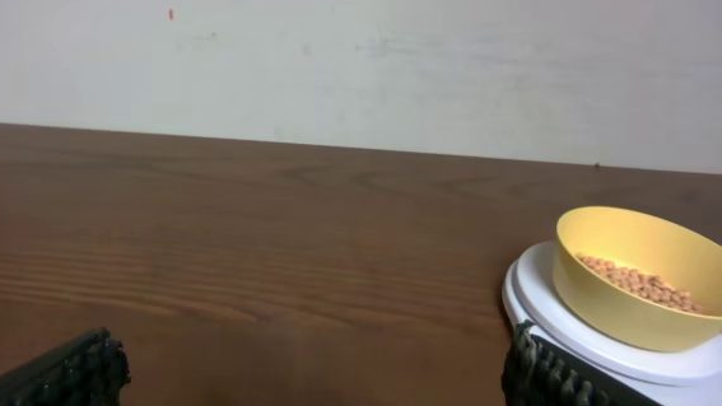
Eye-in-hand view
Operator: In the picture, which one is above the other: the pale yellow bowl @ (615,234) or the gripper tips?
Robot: the pale yellow bowl @ (615,234)
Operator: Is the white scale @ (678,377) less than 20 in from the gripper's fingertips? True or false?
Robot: true
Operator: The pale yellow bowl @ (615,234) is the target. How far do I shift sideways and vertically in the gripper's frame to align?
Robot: right by 0.24 m / down by 0.09 m
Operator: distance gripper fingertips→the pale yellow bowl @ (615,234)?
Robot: 0.33 m
